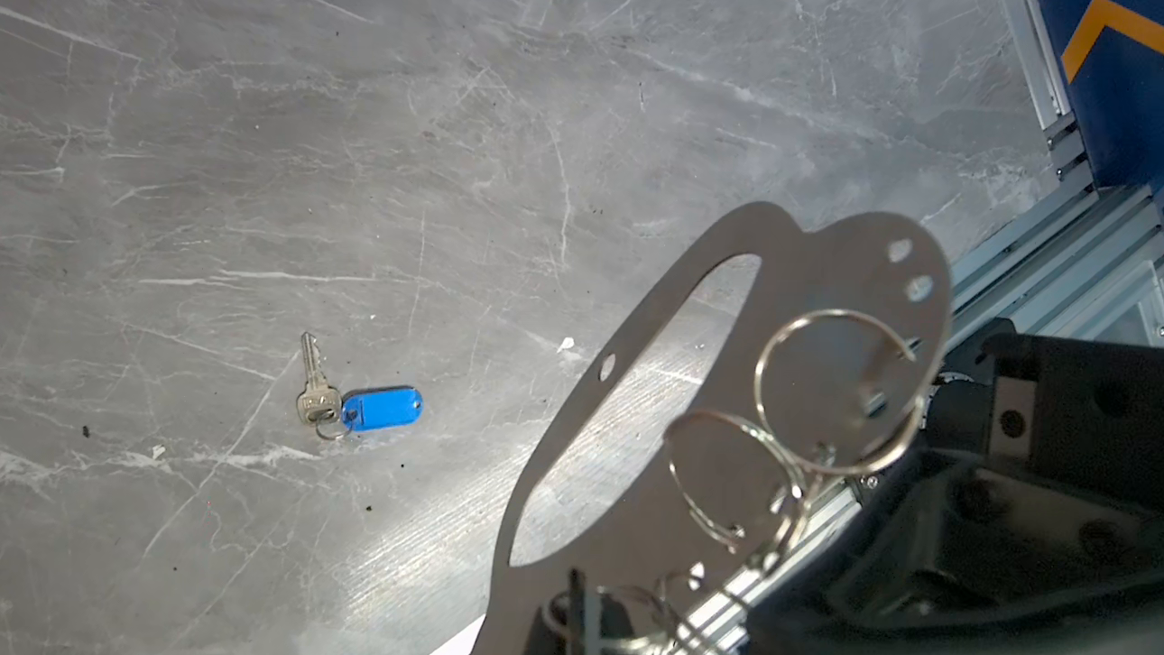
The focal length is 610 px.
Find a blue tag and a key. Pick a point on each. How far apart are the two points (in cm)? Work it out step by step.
Blue tag: pixel (377, 408), depth ≈ 38.0 cm
Key: pixel (317, 404), depth ≈ 37.3 cm
Gap in the image plane ≈ 3.5 cm
Depth gap = 38.0 − 37.3 = 0.7 cm
Straight-line distance = √(gap in the image plane² + depth gap²) = √(3.5² + 0.7²) = 3.6 cm
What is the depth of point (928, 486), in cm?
12.7
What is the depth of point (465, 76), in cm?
39.0
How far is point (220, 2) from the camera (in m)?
0.35
